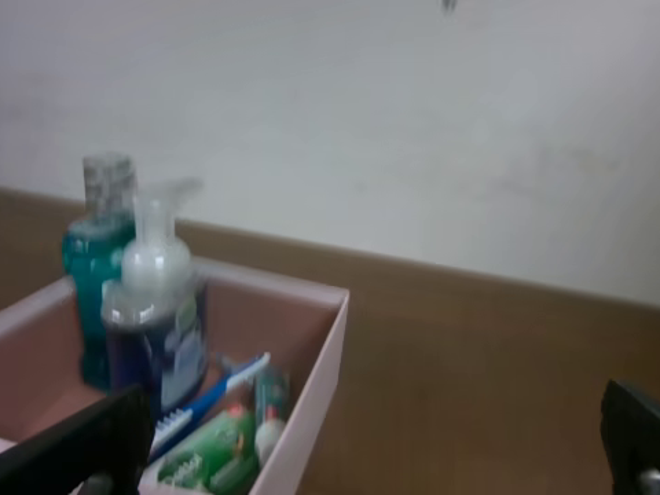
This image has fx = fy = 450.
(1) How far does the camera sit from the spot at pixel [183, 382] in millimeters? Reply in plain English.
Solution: Relative to the camera, the spot at pixel [183, 382] sits at a depth of 338 mm.
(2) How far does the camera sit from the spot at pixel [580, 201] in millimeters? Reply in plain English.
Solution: Relative to the camera, the spot at pixel [580, 201] sits at a depth of 560 mm.
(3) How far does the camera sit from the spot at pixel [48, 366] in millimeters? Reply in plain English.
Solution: Relative to the camera, the spot at pixel [48, 366] sits at a depth of 327 mm.
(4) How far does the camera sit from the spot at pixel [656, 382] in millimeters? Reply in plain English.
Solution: Relative to the camera, the spot at pixel [656, 382] sits at a depth of 432 mm.
